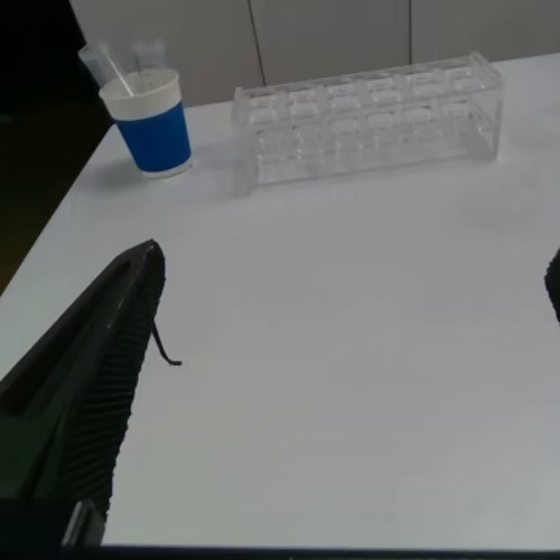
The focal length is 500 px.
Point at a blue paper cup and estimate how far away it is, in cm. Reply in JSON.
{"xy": [150, 117], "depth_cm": 48.0}
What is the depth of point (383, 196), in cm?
44.3
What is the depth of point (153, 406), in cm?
30.8
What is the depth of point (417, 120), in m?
0.45
